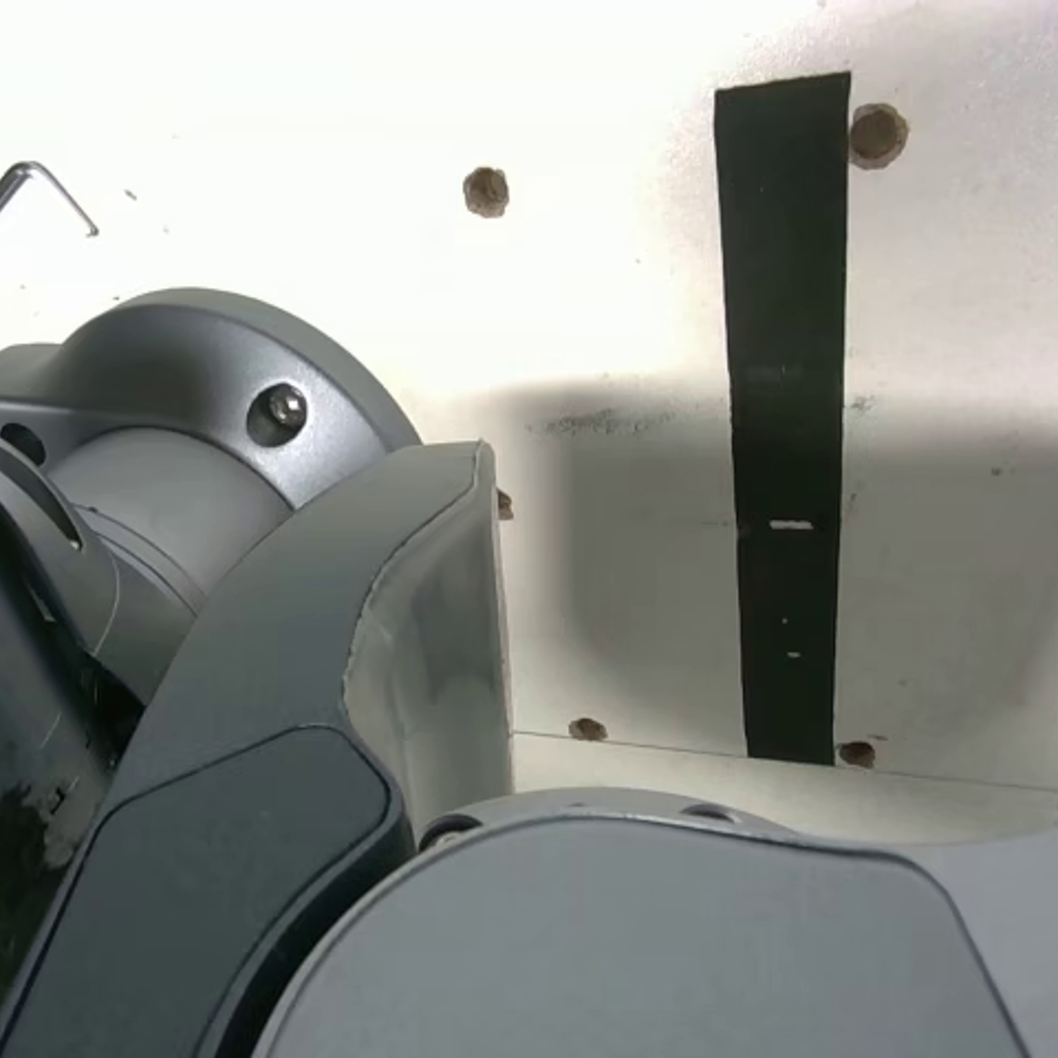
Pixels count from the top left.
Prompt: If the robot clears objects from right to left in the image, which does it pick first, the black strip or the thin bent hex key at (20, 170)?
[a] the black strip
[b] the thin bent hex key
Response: a

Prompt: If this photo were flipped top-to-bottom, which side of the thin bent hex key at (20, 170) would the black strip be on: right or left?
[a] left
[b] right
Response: b

